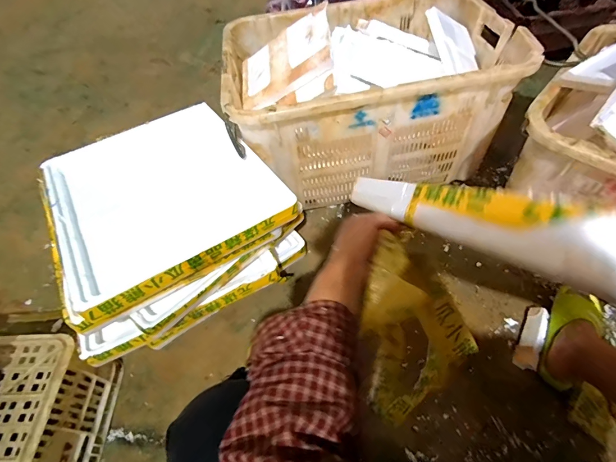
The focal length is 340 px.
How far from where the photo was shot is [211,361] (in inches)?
30.65

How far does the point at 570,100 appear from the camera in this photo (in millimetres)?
802

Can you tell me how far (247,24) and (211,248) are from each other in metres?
0.688

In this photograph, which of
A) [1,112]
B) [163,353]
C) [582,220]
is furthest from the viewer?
[1,112]

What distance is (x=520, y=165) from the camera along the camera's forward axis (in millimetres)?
687

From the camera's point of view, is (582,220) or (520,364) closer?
(582,220)

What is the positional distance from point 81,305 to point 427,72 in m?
0.919

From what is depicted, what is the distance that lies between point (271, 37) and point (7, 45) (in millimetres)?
1855

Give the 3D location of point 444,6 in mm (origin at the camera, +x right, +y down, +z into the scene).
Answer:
(390, -643, 984)

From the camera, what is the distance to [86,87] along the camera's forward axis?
147.3cm

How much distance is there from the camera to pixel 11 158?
122.7 cm

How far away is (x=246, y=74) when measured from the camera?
2.935 feet

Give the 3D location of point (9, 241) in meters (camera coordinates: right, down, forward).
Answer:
(-0.893, 0.030, 1.025)

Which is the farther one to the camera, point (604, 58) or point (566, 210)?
point (604, 58)

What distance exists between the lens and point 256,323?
0.810 meters

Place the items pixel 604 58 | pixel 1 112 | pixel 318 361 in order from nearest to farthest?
pixel 318 361 < pixel 604 58 < pixel 1 112

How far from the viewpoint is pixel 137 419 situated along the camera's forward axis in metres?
0.702

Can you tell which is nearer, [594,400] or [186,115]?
[594,400]

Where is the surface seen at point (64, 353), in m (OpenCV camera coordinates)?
(-0.437, 0.220, 0.615)

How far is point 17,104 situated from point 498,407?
195.9 centimetres

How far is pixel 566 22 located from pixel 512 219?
1.295 meters

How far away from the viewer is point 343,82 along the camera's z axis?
0.842 m

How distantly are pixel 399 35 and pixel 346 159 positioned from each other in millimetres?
375
